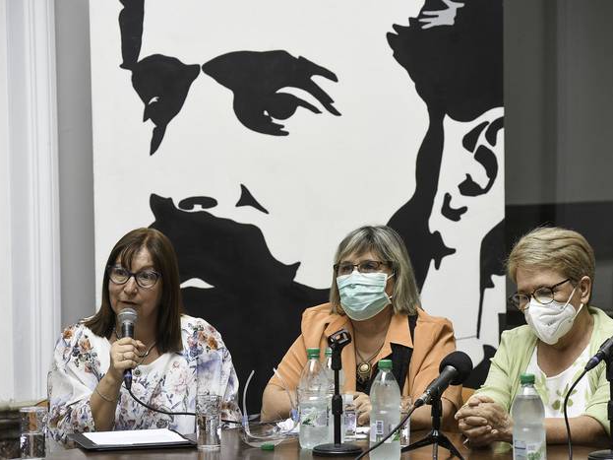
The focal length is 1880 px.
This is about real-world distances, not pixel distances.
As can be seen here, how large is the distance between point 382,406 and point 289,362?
2080 millimetres

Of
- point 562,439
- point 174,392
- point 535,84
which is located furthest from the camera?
point 535,84

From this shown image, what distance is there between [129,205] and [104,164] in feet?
0.66

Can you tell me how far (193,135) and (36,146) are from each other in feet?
2.22

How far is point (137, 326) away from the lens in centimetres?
677

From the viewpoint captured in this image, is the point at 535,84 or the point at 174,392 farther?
the point at 535,84

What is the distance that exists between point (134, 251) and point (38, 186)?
1.53 metres

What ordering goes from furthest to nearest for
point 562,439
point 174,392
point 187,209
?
point 187,209 → point 174,392 → point 562,439

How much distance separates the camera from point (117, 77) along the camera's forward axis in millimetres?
8056

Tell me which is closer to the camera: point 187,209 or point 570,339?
point 570,339

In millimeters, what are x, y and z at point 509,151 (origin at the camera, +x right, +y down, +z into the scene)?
(1088, -422, 10081)

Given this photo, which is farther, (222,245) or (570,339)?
(222,245)

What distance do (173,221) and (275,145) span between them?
21.9 inches

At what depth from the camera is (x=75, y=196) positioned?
8361 mm

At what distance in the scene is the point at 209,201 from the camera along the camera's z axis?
321 inches

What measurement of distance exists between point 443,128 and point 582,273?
2.48 metres

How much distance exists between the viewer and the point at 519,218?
10.0 meters

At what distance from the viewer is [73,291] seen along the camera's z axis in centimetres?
837

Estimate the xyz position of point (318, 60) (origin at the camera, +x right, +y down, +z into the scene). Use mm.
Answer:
(52, -742, 8240)

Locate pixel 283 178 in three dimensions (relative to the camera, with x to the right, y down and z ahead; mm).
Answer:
(-99, -223, 8196)

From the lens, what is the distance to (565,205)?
10269 millimetres

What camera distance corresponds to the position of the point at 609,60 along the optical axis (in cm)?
1032

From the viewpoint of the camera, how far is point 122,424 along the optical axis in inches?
251
